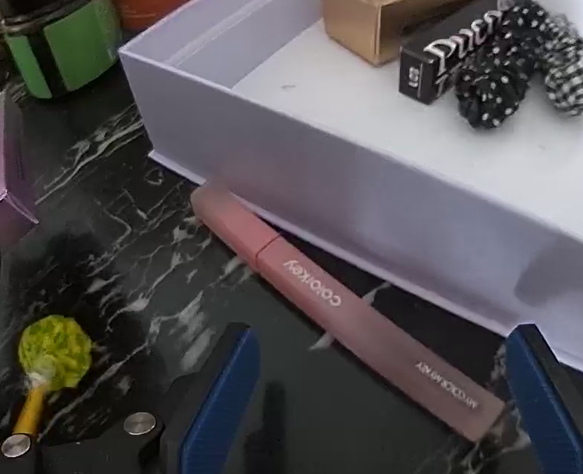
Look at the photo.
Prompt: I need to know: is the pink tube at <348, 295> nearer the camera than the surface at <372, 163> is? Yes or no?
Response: no

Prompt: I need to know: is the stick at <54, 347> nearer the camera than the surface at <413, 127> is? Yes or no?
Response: yes

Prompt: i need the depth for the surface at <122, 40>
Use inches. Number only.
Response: 10.0

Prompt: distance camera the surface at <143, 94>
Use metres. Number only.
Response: 0.170

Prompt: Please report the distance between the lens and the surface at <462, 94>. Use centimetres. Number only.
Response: 18.5

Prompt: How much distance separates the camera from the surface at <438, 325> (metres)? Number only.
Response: 0.145

